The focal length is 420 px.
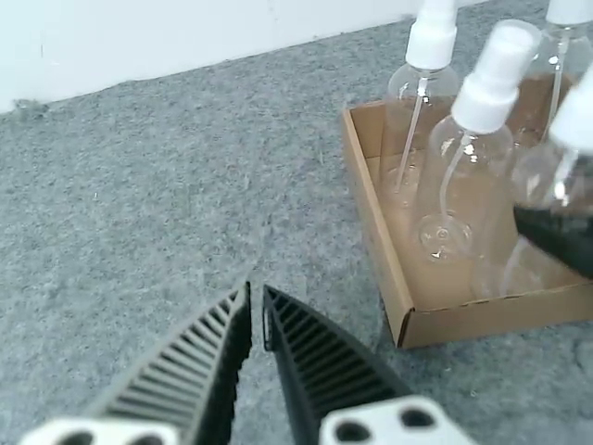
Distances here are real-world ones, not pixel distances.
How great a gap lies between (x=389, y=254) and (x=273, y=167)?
0.165 metres

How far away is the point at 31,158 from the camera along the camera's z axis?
413 mm

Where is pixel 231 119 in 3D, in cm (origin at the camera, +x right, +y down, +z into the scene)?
(-6.3, -10.3, 40.8)

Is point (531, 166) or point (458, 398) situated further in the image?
point (458, 398)

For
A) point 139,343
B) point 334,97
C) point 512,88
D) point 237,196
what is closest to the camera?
point 512,88

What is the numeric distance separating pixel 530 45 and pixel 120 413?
0.597 ft

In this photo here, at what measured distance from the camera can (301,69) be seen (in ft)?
1.460

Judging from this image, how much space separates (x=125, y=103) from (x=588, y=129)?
419 mm

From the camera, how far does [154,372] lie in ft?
0.292

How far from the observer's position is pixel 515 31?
0.164m

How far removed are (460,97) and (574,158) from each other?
0.054 metres

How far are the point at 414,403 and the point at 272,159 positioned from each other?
303mm

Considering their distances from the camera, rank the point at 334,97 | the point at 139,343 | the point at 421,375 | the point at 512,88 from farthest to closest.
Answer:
the point at 334,97 > the point at 139,343 > the point at 421,375 > the point at 512,88

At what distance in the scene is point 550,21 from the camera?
9.24 inches

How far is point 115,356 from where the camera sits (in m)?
0.268

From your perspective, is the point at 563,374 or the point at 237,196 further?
the point at 237,196

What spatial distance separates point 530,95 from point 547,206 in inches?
5.16

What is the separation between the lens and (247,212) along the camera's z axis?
0.329m

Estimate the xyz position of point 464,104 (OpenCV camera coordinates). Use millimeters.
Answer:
(76, -54, 189)

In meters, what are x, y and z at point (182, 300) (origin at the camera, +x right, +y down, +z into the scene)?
(-0.077, 0.052, 0.287)

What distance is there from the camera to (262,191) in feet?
1.119

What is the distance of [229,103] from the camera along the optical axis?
42.4 cm

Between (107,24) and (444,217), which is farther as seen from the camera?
(107,24)
